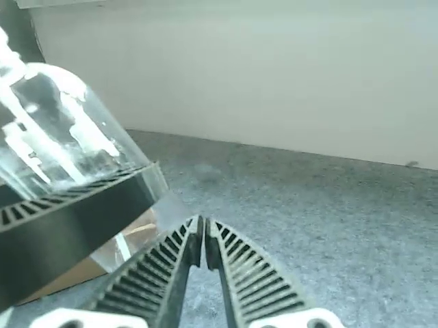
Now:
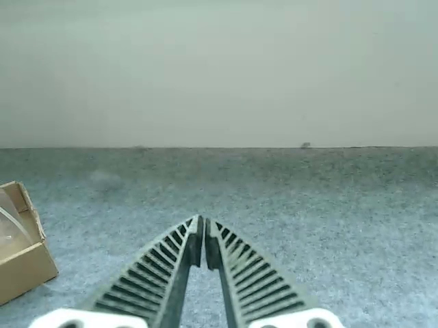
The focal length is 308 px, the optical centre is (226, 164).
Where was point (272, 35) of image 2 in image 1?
[394, 46]
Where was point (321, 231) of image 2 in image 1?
[425, 262]
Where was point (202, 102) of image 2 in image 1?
[305, 107]
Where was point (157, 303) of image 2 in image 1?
on the gripper
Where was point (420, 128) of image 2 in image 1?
out of view
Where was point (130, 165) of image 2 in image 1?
[228, 159]
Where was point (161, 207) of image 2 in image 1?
[256, 205]
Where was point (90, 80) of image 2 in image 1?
[203, 77]
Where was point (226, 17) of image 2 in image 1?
[346, 25]
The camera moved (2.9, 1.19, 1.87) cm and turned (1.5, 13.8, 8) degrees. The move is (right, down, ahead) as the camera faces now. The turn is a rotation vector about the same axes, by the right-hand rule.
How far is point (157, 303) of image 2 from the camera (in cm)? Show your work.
Same point in image 1: it moves with the camera, so can't triangulate
Estimated depth ≈ 8.2 cm
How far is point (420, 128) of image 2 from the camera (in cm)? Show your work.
Same point in image 1: out of view, so can't triangulate
Estimated depth ≈ 41.7 cm
